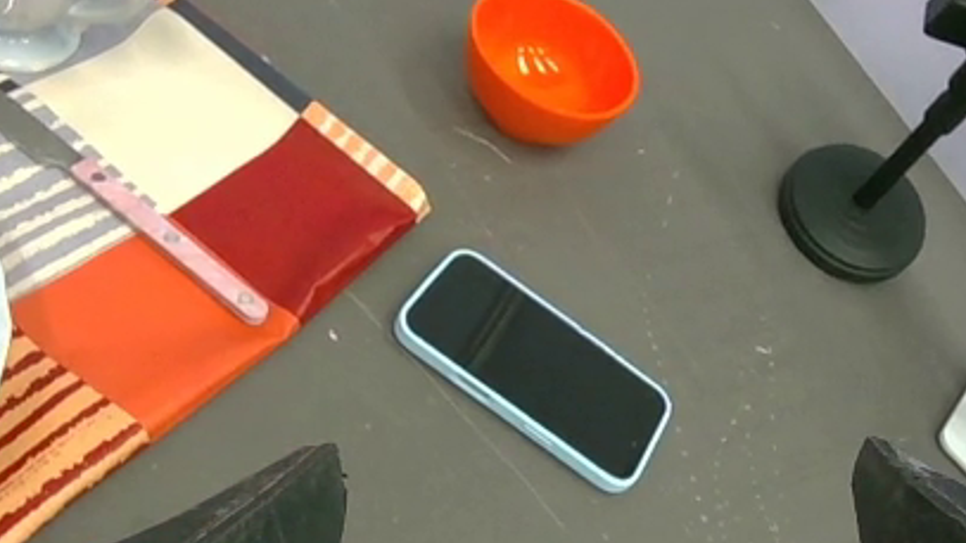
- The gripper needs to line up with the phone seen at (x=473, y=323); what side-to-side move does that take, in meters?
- Left 0.064 meters.
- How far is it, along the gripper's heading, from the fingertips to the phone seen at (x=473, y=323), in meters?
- 0.244 meters.
